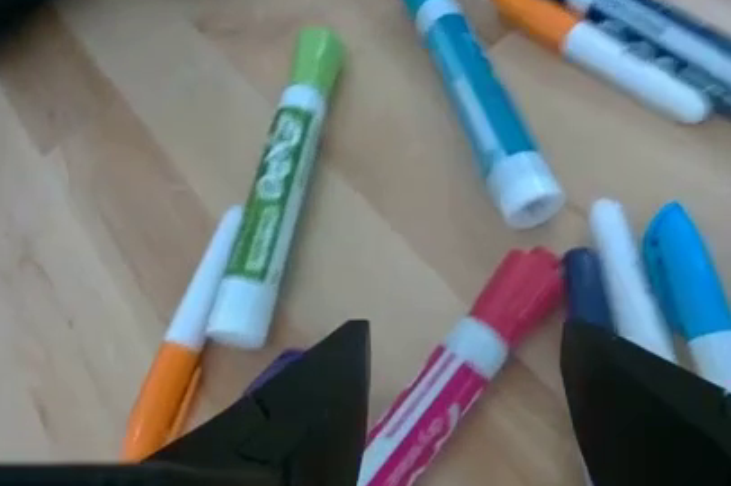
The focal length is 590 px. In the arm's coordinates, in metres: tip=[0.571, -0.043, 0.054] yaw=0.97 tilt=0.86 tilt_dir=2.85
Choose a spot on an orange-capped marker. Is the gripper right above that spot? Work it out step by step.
Orange-capped marker: at (166, 391)
Spot straight below the gripper: (524, 406)
Gap right in the picture ~ -0.106 m
Gap up in the picture ~ 0.008 m
Picture right, in the arm's axes = (cos(yaw), sin(yaw)) = (cos(0.97), sin(0.97)) = (0.565, 0.825)
Picture up, in the arm's axes = (-sin(yaw), cos(yaw)) = (-0.825, 0.565)
Move = gap right * picture right + gap up * picture up = -0.106 * (0.565, 0.825) + 0.008 * (-0.825, 0.565) = (-0.066, -0.083) m
Target = tip + move = (0.571, -0.043) + (-0.066, -0.083) = (0.505, -0.126) m
Distance to move = sqrt((-0.066)**2 + (-0.083)**2) = 0.106 m
Lined up (within 0.02 m)? 0.106 >= 0.02, so no
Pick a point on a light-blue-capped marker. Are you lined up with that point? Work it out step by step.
Light-blue-capped marker: at (688, 287)
Spot straight below the gripper: (524, 406)
Gap right in the picture ~ 0.046 m
Gap up in the picture ~ 0.027 m
Picture right, in the arm's axes = (cos(yaw), sin(yaw)) = (cos(0.97), sin(0.97)) = (0.565, 0.825)
Picture up, in the arm's axes = (-sin(yaw), cos(yaw)) = (-0.825, 0.565)
Move = gap right * picture right + gap up * picture up = 0.046 * (0.565, 0.825) + 0.027 * (-0.825, 0.565) = (0.004, 0.053) m
Target = tip + move = (0.571, -0.043) + (0.004, 0.053) = (0.575, 0.010) m
Distance to move = sqrt(0.004**2 + 0.053**2) = 0.053 m
Lined up (within 0.02 m)? 0.053 >= 0.02, so no
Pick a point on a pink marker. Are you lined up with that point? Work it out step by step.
Pink marker: at (467, 342)
Spot straight below the gripper: (524, 406)
Gap right in the picture ~ -0.012 m
Gap up in the picture ~ 0.015 m
Picture right, in the arm's axes = (cos(yaw), sin(yaw)) = (cos(0.97), sin(0.97)) = (0.565, 0.825)
Picture up, in the arm's axes = (-sin(yaw), cos(yaw)) = (-0.825, 0.565)
Move = gap right * picture right + gap up * picture up = -0.012 * (0.565, 0.825) + 0.015 * (-0.825, 0.565) = (-0.019, -0.001) m
Target = tip + move = (0.571, -0.043) + (-0.019, -0.001) = (0.552, -0.044) m
Distance to move = sqrt((-0.019)**2 + (-0.001)**2) = 0.019 m
Lined up (within 0.02 m)? 0.019 < 0.02, so yes
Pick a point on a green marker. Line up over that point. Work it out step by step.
Green marker: at (279, 189)
Spot straight below the gripper: (524, 406)
Gap right in the picture ~ -0.071 m
Gap up in the picture ~ 0.069 m
Picture right, in the arm's axes = (cos(yaw), sin(yaw)) = (cos(0.97), sin(0.97)) = (0.565, 0.825)
Picture up, in the arm's axes = (-sin(yaw), cos(yaw)) = (-0.825, 0.565)
Move = gap right * picture right + gap up * picture up = -0.071 * (0.565, 0.825) + 0.069 * (-0.825, 0.565) = (-0.097, -0.020) m
Target = tip + move = (0.571, -0.043) + (-0.097, -0.020) = (0.474, -0.063) m
Distance to move = sqrt((-0.097)**2 + (-0.020)**2) = 0.099 m
Lined up to begin with (within 0.02 m)? 0.099 >= 0.02, so no
